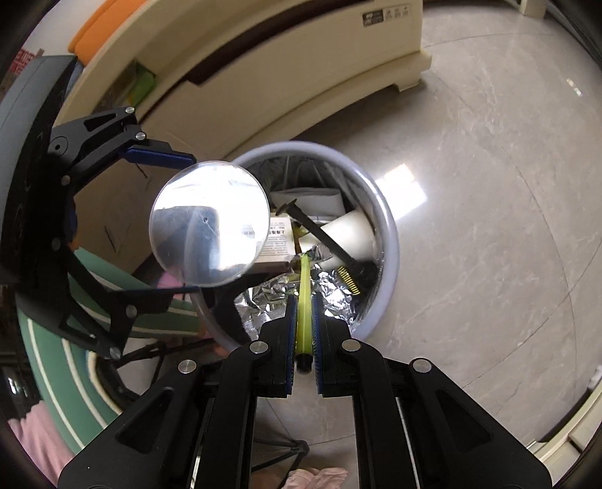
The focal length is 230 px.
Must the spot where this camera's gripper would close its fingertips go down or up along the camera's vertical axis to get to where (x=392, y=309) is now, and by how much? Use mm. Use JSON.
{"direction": "down", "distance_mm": 81}

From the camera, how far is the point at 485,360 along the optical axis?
0.307 m

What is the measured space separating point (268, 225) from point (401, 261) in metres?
0.321

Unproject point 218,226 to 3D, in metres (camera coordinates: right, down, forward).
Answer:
(-0.055, -0.012, 0.140)

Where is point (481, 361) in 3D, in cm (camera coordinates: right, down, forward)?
(34.9, 22.9, 31.0)

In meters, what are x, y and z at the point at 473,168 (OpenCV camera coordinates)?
(0.348, -0.157, 0.361)

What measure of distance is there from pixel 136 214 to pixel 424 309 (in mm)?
712

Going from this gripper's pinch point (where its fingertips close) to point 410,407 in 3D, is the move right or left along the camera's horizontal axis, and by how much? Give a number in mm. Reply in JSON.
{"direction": "right", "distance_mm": 32}

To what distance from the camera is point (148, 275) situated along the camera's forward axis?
1.852 ft

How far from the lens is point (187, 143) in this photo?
1.067ft

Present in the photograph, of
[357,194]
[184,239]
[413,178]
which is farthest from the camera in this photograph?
[413,178]

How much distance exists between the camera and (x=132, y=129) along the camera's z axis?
12.1 centimetres

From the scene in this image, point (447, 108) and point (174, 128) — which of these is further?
point (447, 108)

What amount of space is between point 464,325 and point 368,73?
51.4cm

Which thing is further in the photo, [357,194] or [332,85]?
[332,85]

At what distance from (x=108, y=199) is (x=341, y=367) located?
749mm

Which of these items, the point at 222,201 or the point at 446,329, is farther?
the point at 446,329

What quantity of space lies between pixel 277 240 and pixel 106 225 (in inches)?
26.42

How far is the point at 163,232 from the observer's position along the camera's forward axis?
138 mm

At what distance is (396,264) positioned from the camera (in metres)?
0.180

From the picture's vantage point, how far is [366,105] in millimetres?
454

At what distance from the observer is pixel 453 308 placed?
1.145 feet

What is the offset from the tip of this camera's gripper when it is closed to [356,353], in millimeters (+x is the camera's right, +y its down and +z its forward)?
(16, 0, -59)

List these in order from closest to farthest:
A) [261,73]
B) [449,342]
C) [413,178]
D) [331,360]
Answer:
[331,360] < [261,73] < [449,342] < [413,178]

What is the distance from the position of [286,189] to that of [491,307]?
1.398 feet

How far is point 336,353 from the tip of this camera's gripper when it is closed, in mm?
54

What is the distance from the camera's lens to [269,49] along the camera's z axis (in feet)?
0.778
